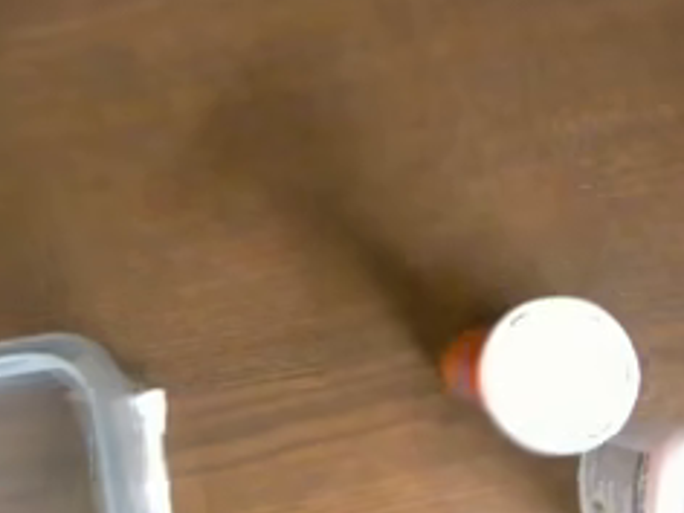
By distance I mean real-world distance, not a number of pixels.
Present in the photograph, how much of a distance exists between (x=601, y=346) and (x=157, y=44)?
0.226 metres

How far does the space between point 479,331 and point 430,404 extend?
0.032 meters

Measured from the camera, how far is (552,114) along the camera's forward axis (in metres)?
0.364

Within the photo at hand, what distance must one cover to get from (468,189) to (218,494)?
14.6cm

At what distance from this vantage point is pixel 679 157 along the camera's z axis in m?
0.362

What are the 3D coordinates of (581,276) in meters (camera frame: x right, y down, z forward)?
(0.089, 0.007, 0.358)

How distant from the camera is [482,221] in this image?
14.17 inches

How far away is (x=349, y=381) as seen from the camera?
0.354 m

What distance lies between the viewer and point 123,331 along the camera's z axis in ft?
1.169

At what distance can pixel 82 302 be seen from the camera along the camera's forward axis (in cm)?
35.7

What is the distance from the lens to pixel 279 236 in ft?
1.180

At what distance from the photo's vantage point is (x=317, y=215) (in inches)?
14.18

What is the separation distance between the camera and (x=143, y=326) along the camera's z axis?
14.04 inches

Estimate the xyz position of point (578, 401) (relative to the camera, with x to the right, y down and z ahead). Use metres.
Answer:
(0.053, 0.032, 0.217)

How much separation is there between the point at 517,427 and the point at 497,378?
12 mm

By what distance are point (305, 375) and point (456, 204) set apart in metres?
0.086

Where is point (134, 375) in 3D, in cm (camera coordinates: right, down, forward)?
(-7.7, 4.4, 35.5)

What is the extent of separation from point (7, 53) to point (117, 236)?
0.088 m
